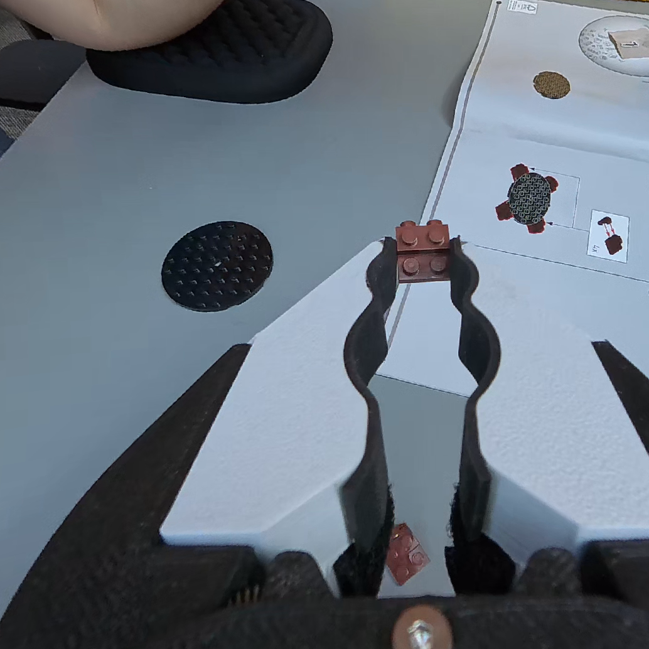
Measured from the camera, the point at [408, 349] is 27.2 cm away.
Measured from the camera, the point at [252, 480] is 7.6 cm away.
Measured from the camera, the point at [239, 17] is 41.9 cm away.
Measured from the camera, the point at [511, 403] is 7.8 cm away.
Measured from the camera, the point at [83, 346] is 31.0 cm away.
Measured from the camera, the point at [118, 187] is 36.6 cm away.
